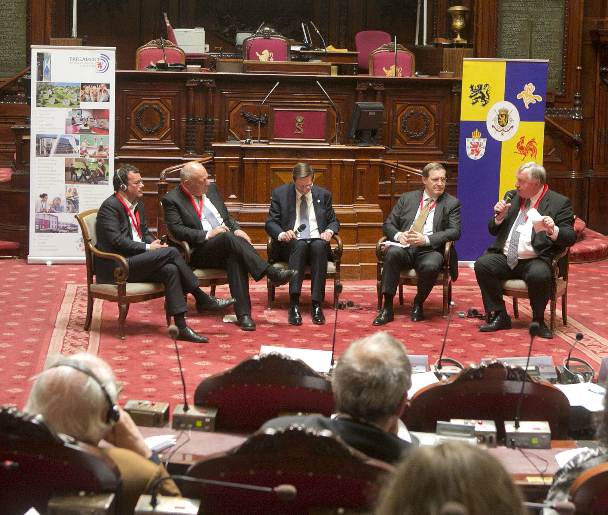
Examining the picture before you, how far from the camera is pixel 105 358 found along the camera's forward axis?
15.0ft

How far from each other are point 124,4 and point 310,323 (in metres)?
8.03

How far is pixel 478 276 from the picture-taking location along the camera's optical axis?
5.50 meters

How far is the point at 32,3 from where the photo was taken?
998 cm

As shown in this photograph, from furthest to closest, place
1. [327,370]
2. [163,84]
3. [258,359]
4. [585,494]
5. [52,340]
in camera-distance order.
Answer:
[163,84], [52,340], [327,370], [258,359], [585,494]

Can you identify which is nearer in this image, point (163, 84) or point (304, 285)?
point (304, 285)

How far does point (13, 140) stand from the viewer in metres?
10.7

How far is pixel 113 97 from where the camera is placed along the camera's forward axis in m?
7.30

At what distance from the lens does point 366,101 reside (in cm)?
853

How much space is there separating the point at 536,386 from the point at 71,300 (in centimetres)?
446

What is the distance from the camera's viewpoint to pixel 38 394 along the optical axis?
1843 millimetres

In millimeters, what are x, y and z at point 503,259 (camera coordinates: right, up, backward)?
(1424, -15, -5492)

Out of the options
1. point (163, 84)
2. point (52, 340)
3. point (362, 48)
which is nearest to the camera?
point (52, 340)

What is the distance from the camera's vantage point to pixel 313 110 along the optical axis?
7.39m

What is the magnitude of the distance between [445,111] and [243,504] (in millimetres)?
7416

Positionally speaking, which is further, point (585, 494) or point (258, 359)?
point (258, 359)

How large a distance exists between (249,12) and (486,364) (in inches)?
411

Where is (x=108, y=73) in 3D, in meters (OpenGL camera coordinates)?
(-1.85, 1.75, -7.30)

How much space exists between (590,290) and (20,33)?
308 inches

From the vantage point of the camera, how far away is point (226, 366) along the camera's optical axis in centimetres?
449

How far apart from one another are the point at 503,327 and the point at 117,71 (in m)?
4.87

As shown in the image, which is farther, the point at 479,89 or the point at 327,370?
the point at 479,89

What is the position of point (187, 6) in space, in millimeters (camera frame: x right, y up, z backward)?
(-1785, 3847, -11805)
